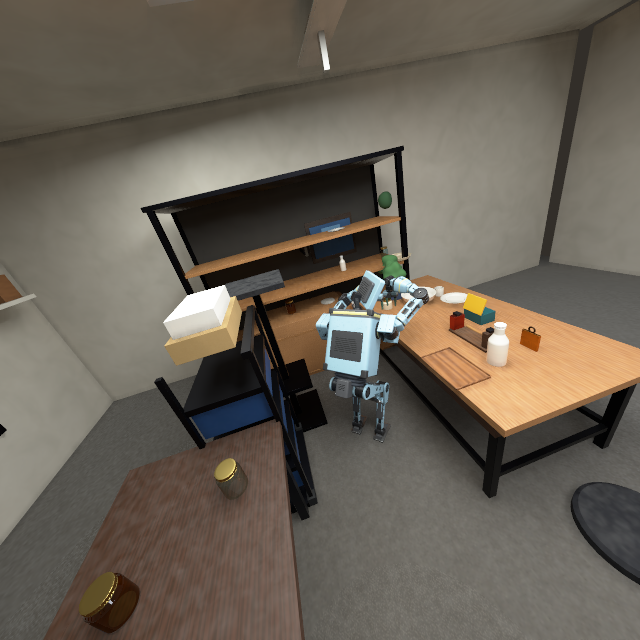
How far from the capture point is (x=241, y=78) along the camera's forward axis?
228.5 centimetres

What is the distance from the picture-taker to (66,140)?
2414 millimetres

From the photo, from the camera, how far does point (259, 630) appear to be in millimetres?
704

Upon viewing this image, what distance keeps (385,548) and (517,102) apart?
5.183m

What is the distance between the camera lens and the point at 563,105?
3.396 meters

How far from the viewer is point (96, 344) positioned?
3215mm

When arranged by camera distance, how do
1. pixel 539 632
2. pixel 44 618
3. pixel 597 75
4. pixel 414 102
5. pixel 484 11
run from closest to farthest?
pixel 539 632 < pixel 44 618 < pixel 484 11 < pixel 414 102 < pixel 597 75

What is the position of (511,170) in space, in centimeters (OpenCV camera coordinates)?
(285.6, -222.9, 359.1)

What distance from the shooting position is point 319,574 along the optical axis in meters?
1.416

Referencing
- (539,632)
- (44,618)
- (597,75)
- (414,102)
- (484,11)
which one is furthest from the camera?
(597,75)

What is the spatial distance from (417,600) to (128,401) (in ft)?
13.046

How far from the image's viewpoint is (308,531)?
1.614 meters

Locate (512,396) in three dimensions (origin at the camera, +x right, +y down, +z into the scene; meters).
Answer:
(1.043, 0.415, 1.305)

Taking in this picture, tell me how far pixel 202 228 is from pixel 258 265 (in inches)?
28.17

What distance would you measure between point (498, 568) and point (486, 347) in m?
1.204

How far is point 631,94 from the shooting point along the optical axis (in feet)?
9.755

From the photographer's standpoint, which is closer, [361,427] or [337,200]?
[361,427]

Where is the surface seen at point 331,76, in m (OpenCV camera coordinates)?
(0.128, -2.708, 2.678)

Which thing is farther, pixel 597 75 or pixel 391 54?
pixel 597 75

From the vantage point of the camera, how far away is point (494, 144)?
3387 millimetres

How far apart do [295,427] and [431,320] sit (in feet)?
5.275

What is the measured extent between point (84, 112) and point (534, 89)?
526.2cm
